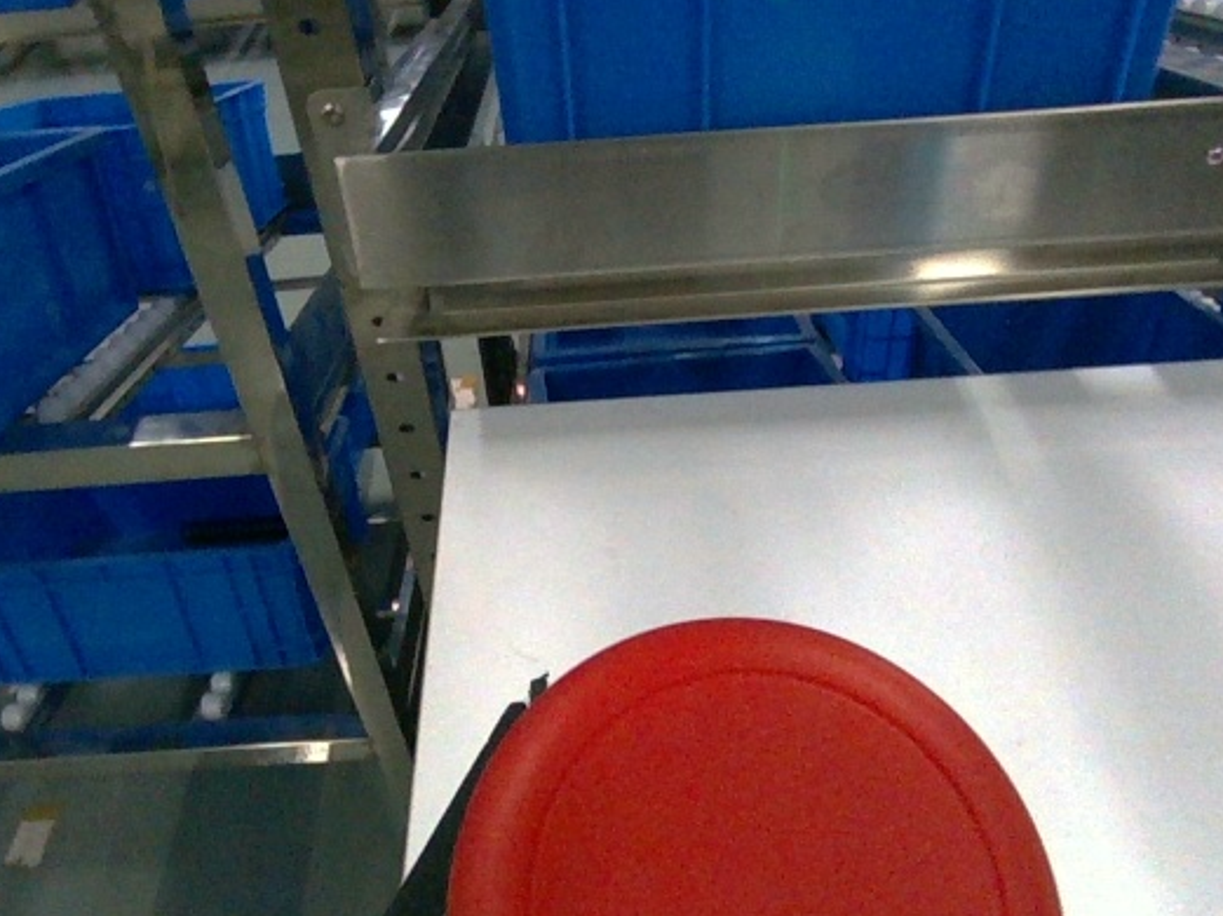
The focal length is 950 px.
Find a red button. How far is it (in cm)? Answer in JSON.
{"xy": [757, 846], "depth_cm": 6.3}
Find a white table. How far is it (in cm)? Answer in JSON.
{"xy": [944, 506], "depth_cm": 52.5}
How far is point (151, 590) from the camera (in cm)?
100.8
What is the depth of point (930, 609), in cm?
47.3
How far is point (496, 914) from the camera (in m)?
0.062
